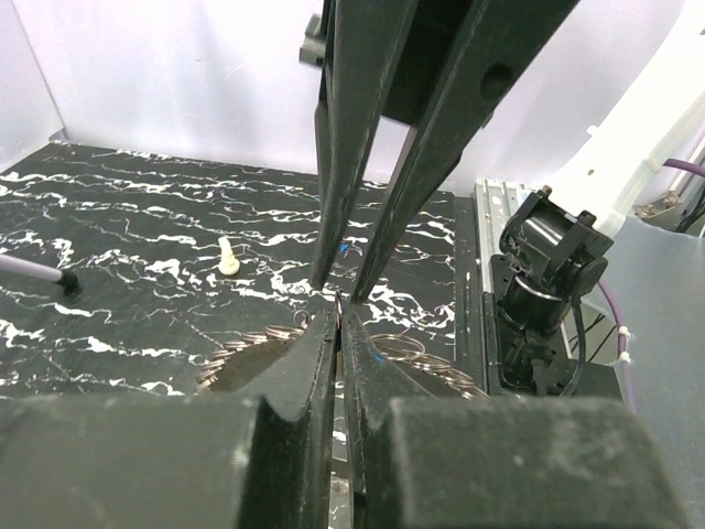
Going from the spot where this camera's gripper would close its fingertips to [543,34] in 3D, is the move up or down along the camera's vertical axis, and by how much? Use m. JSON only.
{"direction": "up", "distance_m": 0.075}

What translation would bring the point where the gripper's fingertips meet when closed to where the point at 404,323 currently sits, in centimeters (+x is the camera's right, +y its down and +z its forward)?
(6.8, 4.2, 32.4)

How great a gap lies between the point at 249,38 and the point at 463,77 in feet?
1.937

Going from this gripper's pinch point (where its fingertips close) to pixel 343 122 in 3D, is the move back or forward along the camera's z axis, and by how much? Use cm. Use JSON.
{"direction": "back", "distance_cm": 2.9}

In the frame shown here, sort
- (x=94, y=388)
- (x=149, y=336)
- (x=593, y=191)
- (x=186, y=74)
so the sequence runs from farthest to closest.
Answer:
(x=186, y=74)
(x=149, y=336)
(x=94, y=388)
(x=593, y=191)

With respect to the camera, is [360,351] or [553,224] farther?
[553,224]

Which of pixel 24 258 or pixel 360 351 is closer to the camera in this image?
pixel 360 351

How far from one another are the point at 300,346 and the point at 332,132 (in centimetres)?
6.2

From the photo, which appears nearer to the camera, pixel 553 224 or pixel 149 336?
pixel 553 224

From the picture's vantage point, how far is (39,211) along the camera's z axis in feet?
1.967

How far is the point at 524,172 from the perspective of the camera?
0.680 metres

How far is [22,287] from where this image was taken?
19.27 inches

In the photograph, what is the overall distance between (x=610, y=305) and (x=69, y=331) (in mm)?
603

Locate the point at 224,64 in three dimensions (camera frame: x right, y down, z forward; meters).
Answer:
(-0.179, -0.303, 0.638)

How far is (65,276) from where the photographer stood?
47.8 cm

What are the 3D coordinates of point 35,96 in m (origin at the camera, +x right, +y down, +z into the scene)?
(-0.523, -0.291, 0.722)

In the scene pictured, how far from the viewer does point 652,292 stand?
0.529m

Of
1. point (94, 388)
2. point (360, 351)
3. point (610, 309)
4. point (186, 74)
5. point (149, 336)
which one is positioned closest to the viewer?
point (360, 351)

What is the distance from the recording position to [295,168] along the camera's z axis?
0.733 meters

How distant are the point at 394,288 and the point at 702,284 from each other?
397mm

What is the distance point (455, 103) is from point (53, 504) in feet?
0.380

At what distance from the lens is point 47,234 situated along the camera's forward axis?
562mm

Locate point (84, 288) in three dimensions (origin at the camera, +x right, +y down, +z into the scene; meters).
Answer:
(-0.299, 0.023, 0.492)

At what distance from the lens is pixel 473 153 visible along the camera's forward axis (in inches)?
26.57

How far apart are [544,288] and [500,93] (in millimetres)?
337

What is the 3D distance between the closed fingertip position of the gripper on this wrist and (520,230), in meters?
0.309

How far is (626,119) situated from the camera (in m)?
0.345
